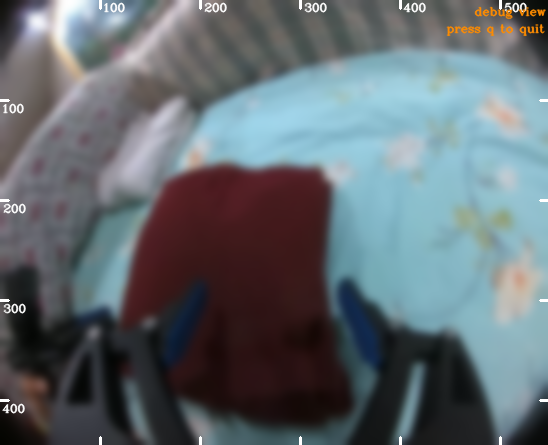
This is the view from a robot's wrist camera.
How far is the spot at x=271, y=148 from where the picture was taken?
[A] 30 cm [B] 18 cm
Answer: [A]
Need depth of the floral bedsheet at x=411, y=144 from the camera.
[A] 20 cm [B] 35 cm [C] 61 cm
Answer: [A]
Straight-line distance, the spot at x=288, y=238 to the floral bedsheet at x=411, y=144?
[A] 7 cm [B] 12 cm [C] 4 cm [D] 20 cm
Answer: [D]
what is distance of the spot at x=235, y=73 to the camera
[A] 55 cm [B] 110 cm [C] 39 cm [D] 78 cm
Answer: [C]
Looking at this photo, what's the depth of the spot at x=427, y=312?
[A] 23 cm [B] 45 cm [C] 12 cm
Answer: [C]
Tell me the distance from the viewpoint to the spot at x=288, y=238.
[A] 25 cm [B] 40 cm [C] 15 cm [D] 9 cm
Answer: [C]
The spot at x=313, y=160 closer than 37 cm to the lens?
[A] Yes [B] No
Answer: [A]
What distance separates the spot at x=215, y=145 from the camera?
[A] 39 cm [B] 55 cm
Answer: [A]
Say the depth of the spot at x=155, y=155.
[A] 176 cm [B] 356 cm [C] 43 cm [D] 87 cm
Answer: [C]
